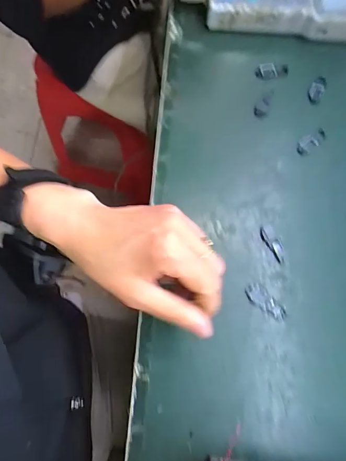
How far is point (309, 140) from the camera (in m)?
0.341
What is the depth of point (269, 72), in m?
0.377
